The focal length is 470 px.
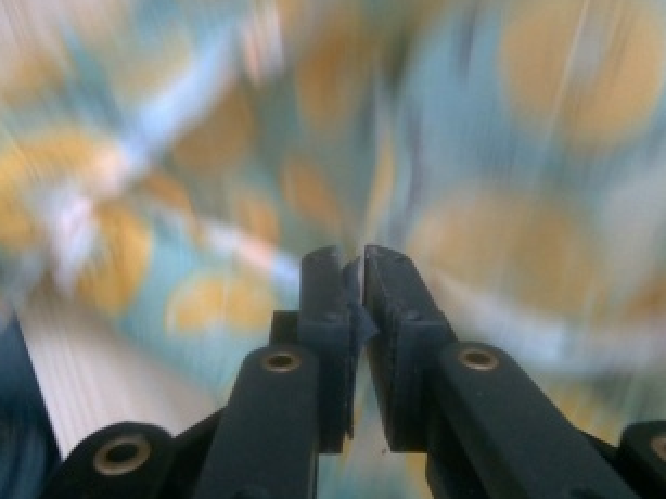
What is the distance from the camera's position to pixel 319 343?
76 millimetres

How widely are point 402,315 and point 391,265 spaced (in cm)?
2.0

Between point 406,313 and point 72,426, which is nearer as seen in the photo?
point 406,313

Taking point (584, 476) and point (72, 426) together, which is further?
point (72, 426)

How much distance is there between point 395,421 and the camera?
0.08 meters

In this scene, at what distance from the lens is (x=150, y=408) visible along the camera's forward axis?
188 millimetres

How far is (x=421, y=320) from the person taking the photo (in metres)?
0.08

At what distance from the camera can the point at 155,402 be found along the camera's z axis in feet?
0.62

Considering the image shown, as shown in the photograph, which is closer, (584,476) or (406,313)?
(584,476)

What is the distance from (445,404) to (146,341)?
6.29 inches

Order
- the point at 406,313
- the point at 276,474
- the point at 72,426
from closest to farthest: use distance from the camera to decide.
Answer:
the point at 276,474, the point at 406,313, the point at 72,426

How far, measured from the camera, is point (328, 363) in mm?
77

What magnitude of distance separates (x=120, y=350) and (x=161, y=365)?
1.9 centimetres

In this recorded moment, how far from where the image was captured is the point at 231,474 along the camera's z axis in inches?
1.93

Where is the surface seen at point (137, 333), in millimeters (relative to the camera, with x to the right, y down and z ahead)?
(-83, 35, 195)

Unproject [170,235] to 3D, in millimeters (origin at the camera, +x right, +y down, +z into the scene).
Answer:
(-69, -6, 197)

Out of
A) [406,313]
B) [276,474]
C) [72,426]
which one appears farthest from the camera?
[72,426]

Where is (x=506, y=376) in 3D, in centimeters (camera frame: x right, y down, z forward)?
(2.4, 1.8, 6.8)

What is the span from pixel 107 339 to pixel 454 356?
16.9 cm

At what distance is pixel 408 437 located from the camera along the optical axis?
7.9cm

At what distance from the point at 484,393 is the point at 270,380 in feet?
0.10

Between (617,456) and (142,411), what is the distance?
0.574 feet

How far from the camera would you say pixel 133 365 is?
19.3 centimetres
